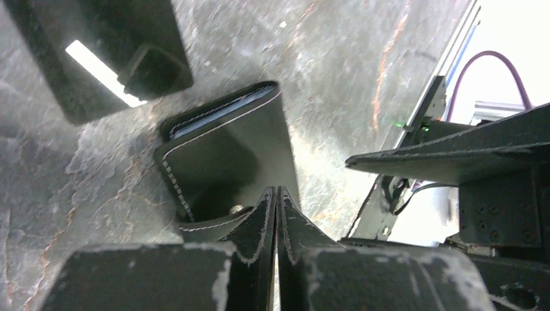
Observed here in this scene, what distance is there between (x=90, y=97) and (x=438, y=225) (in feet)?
2.369

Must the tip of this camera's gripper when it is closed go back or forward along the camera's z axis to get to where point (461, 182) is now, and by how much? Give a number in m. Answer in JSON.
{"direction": "forward", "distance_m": 0.025}

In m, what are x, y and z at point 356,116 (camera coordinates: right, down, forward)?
(0.070, -0.036, 0.256)

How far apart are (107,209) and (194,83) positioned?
0.068 m

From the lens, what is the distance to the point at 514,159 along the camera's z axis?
0.419ft

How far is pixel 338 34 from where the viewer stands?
0.207 metres

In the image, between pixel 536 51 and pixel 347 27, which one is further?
pixel 536 51

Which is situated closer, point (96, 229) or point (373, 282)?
point (373, 282)

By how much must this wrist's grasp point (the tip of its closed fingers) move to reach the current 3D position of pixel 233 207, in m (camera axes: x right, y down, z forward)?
(-0.023, 0.009, 0.002)

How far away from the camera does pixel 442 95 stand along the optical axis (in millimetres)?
406

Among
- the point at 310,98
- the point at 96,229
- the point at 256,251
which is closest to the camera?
the point at 256,251

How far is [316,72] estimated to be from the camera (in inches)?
7.83

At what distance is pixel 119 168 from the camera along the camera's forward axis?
11.8 cm

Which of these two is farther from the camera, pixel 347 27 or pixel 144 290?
pixel 347 27

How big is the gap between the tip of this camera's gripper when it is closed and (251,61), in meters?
0.072

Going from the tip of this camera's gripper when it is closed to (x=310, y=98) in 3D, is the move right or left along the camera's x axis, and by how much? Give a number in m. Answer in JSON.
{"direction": "right", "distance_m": 0.024}

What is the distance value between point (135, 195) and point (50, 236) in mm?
33

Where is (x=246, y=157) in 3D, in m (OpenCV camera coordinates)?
(-0.017, 0.001, 0.149)

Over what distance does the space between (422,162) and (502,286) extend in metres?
0.063

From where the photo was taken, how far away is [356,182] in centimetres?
28.8

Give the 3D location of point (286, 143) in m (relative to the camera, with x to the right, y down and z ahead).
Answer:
(0.004, -0.008, 0.170)

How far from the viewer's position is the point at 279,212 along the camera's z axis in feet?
0.340

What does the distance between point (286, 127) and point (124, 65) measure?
3.46 inches

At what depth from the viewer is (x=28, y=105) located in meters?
0.093

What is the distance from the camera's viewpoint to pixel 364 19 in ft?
0.748

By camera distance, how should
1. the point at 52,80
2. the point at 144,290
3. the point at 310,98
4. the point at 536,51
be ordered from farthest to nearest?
the point at 536,51 → the point at 310,98 → the point at 52,80 → the point at 144,290

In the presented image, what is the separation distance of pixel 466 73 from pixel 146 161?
0.575 meters
